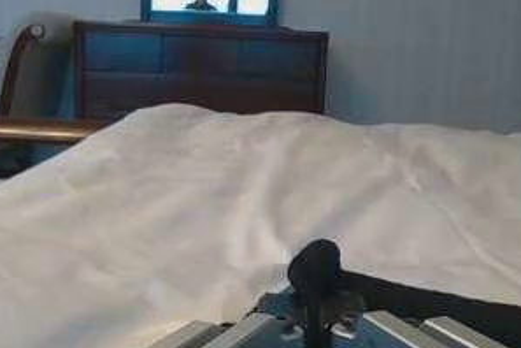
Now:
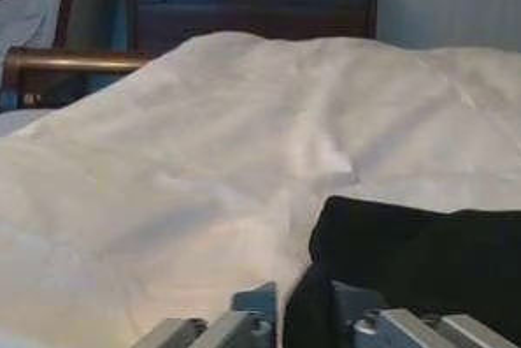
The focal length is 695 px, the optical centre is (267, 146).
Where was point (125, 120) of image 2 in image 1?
[55, 202]
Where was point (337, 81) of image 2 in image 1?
[282, 160]
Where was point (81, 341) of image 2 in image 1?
out of view
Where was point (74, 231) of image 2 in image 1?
out of view
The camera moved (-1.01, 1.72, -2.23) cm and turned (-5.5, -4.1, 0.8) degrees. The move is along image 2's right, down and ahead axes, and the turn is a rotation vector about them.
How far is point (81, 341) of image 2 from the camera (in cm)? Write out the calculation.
Match in image 1: out of view, so can't triangulate
Depth by eye ≈ 28.0 cm
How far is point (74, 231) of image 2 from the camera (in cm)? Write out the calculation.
Match in image 1: out of view, so can't triangulate
Depth by eye ≈ 37.4 cm
